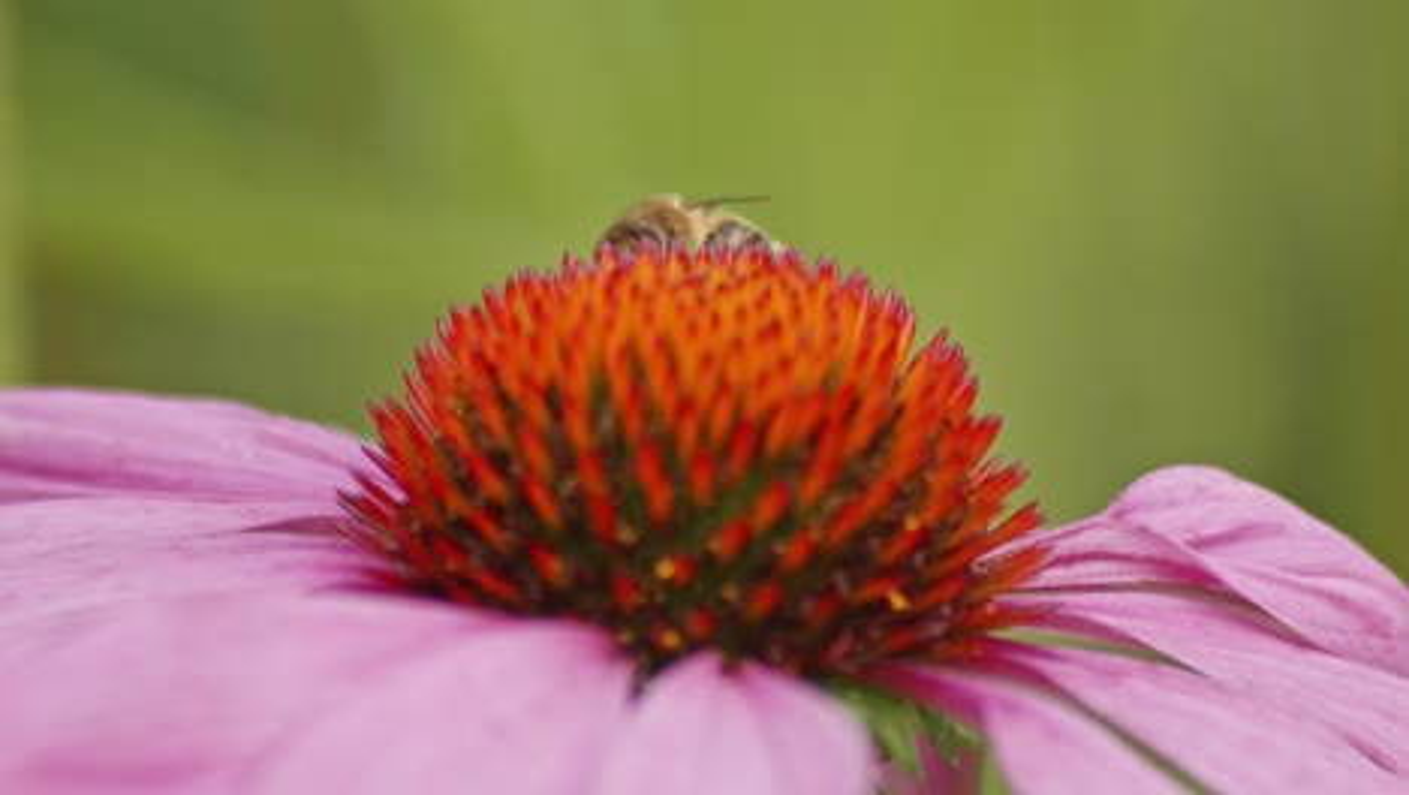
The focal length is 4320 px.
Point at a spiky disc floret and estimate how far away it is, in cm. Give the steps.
Location: (699, 465)
Edges: (374, 417), (1037, 513)
Size in pixels = √((1037 - 374)² + (513 - 417)²) = 670 px
Physical size ≈ 3.2 cm
Distance from the camera = focal length · physical size / size in pixels = 4320 · 3.2 / 670 = 20.6 cm
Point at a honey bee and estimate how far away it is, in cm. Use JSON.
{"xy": [687, 224], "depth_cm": 23.5}
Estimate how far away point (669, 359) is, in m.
0.211
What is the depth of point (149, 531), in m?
0.221
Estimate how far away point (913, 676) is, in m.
0.204
